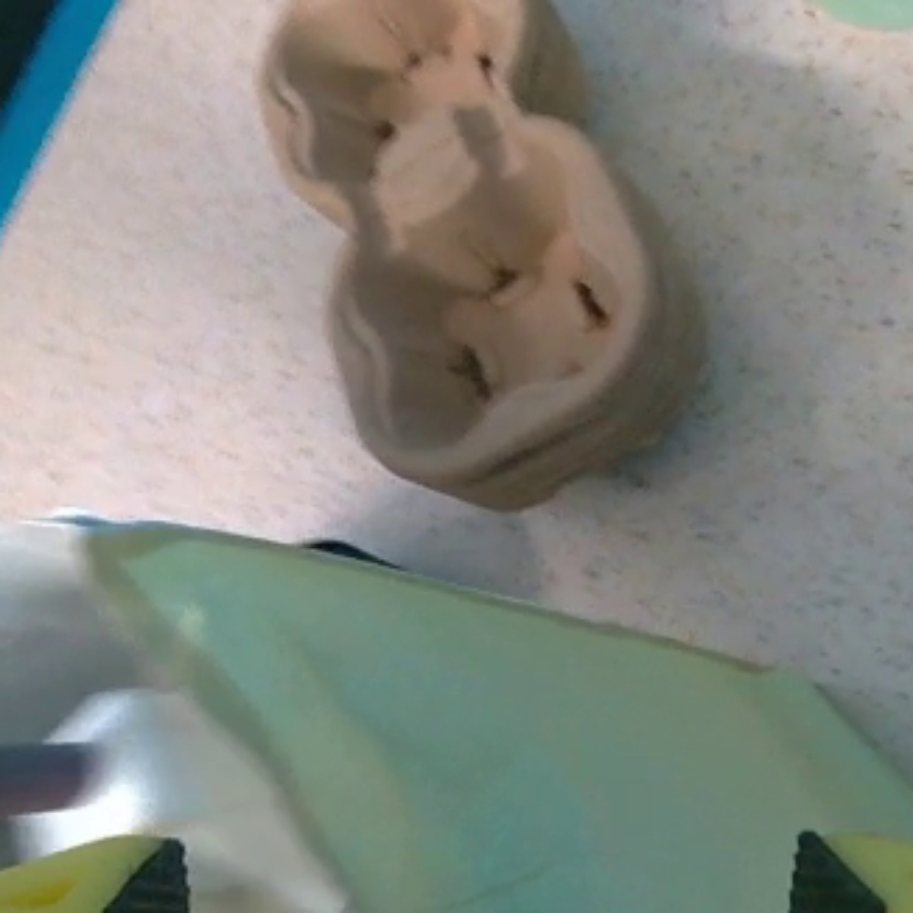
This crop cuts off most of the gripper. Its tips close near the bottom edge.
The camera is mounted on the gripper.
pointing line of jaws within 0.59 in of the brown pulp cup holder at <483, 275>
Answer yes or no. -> No
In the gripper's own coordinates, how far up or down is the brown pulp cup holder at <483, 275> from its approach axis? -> Down: 1.2 in
